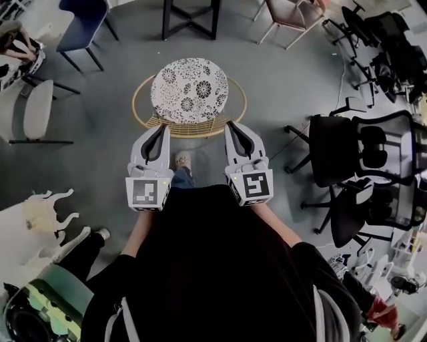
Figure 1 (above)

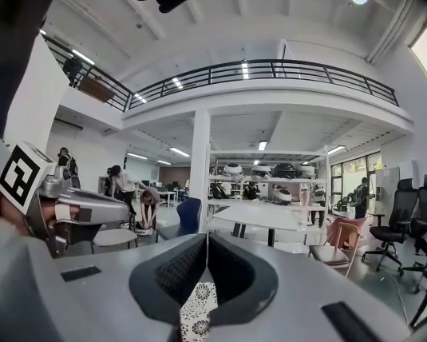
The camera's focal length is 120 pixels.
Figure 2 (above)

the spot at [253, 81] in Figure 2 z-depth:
1.65 metres.
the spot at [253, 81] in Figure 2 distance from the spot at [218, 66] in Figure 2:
1.07 metres.
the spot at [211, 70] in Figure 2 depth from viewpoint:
2.17 metres.
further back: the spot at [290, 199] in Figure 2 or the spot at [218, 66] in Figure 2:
The spot at [218, 66] in Figure 2.
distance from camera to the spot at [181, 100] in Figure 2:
2.03 metres.
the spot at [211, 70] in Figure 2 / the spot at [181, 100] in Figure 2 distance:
1.02 metres.
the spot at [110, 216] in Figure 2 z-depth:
0.11 metres.
